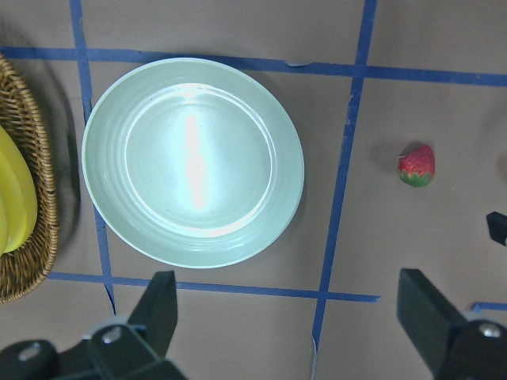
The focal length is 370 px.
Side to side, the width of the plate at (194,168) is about 8 inches.
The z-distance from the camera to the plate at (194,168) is 14 inches.
